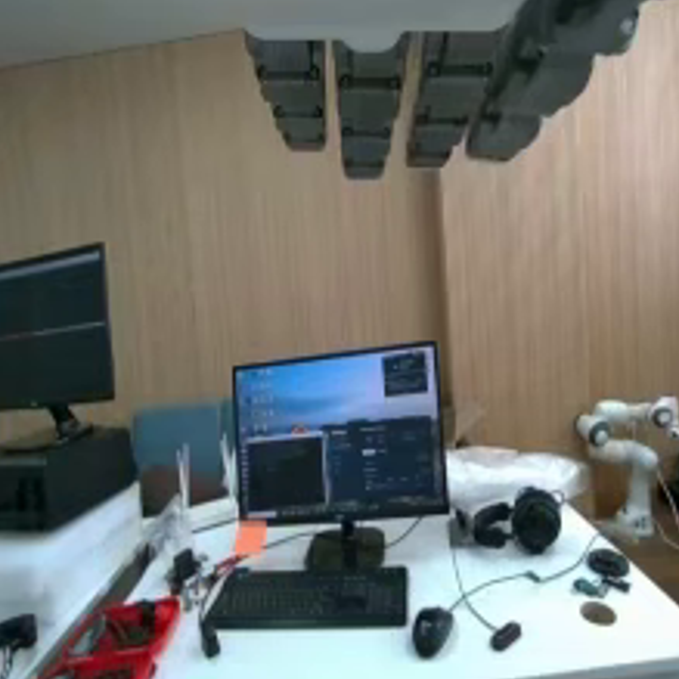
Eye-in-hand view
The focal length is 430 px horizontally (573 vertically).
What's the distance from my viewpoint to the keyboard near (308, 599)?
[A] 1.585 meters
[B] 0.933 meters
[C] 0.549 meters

B

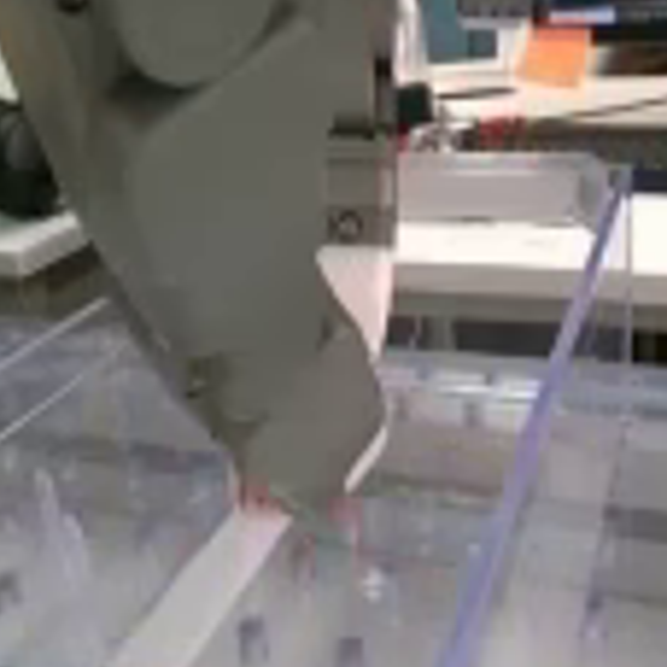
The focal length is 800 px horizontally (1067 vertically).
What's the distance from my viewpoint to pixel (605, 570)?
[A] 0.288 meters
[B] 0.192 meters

B

